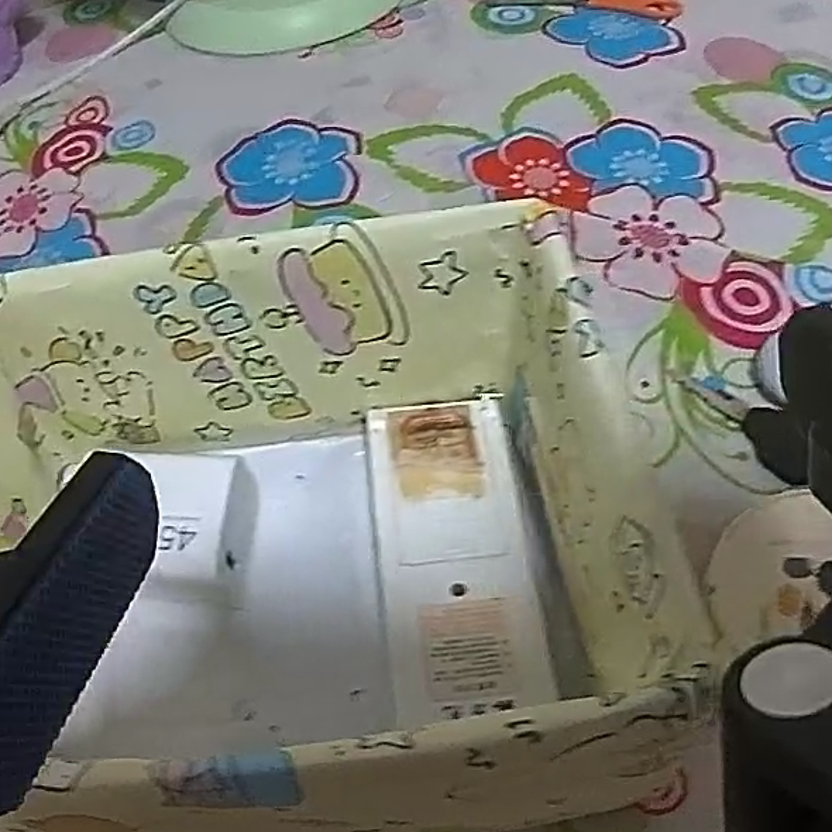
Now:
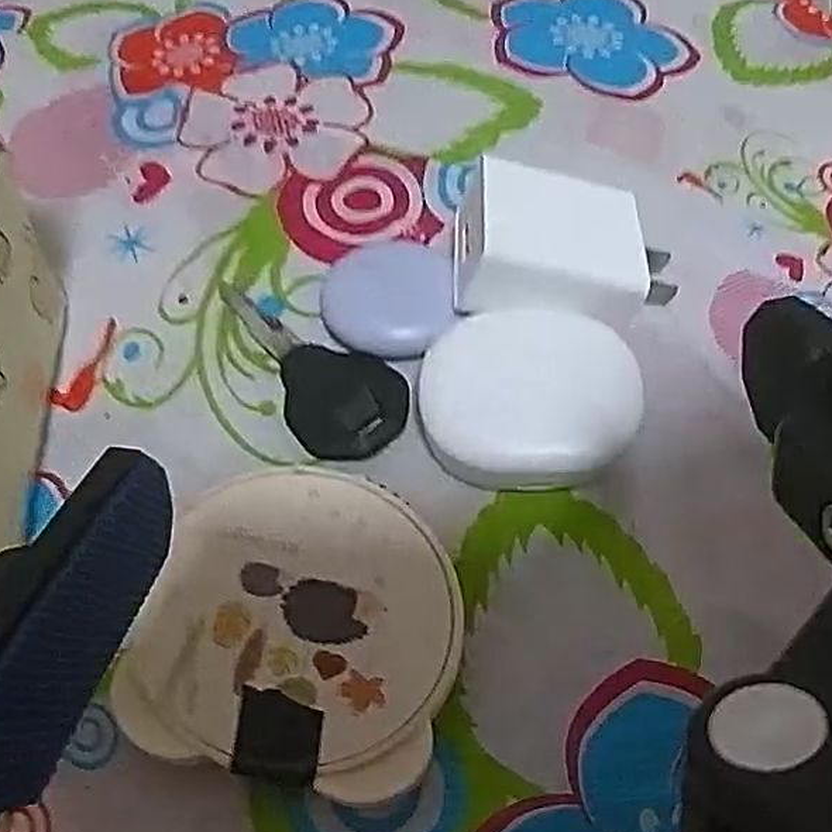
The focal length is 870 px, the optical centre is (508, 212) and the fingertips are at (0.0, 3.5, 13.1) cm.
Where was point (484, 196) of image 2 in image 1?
out of view
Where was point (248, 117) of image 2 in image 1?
[629, 234]
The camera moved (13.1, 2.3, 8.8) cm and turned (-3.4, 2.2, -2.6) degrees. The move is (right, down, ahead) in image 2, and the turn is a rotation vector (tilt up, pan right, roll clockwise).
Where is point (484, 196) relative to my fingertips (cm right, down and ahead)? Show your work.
Match in image 1: out of view, so can't triangulate
Estimated depth ~ 22.1 cm
Right of the camera = (x - centre x) * depth / focal length = (484 - 508) * 22.1 / 870 = -0.6 cm
Down from the camera = (y - centre y) * depth / focal length = (196 - 212) * 22.1 / 870 = -0.4 cm
From the fingertips = (right, down, depth) - fingertips = (-0.6, -0.4, 22.1) - (0.0, 3.5, 13.1) = (-0.6, -3.9, 9.0) cm
Would closing now pinch that exact spot? no
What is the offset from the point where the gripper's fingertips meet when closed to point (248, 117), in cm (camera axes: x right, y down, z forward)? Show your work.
Match in image 1: (629, 234)
Lens distortion: small
Without the rotation = (629, 234) rotated by (3.4, -2.2, 2.6) degrees = (595, 187)
Parallax in x = 595 - 248 = 347 px
Pixels from centre = 595 - 508 = 87 px
Depth = (focal length * move right - pixels from centre * move ahead) / parallax = (870 * 13.1 - 87 * 8.8) / 347 = (11397 - 765.6) / 347 = 10631.4 / 347 = 30.6 cm
Right of the camera ~ -9.4 cm
Down from the camera ~ -3.5 cm
From the fingertips = (right, down, depth) - fingertips = (-9.4, -3.5, 30.6) - (0.0, 3.5, 13.1) = (-9.4, -7.0, 17.5) cm
Would closing now pinch that exact spot? no
